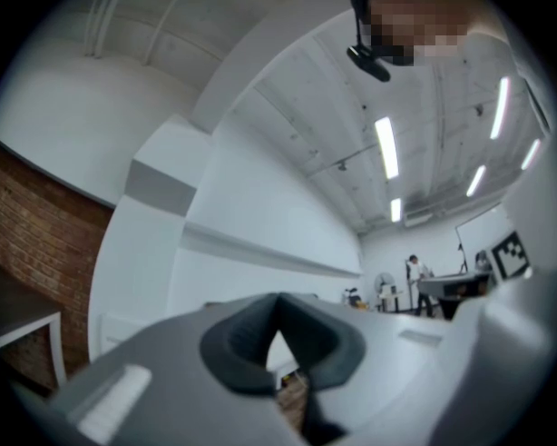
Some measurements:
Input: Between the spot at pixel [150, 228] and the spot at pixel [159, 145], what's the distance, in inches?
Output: about 19 in
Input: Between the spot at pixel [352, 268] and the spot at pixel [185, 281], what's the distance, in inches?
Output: about 132 in
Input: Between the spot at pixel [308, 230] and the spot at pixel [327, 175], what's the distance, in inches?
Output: about 48 in
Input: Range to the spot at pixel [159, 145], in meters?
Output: about 0.57 m
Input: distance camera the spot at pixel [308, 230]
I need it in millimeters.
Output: about 1887 mm
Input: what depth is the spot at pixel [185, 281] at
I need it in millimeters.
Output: about 767 mm
